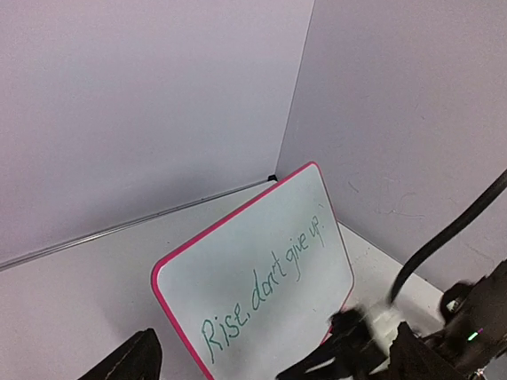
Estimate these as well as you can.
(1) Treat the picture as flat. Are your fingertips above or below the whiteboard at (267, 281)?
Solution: Below
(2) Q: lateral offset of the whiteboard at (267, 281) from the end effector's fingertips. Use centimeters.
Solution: Left: 1.3 centimeters
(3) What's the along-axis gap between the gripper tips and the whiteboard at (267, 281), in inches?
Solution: 10.1 inches
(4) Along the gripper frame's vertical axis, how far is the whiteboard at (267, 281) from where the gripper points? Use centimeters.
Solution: Down: 19.9 centimeters
